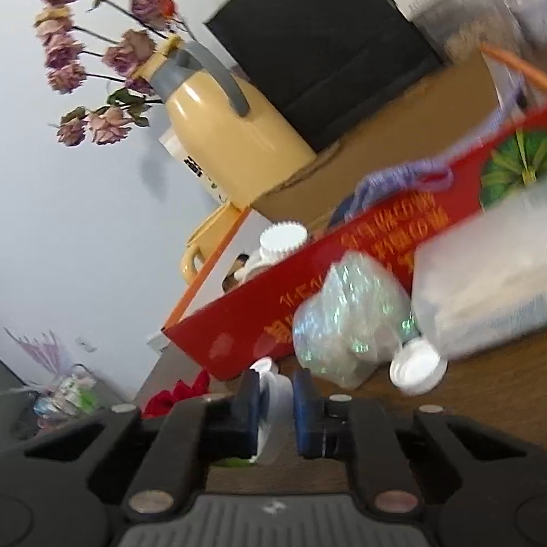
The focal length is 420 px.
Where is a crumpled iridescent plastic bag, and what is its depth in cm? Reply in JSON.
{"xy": [347, 324], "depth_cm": 19.7}
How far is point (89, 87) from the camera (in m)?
0.835
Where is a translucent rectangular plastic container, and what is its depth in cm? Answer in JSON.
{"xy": [508, 276], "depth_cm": 15.4}
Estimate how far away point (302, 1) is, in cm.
50.7
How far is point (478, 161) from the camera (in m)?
0.182
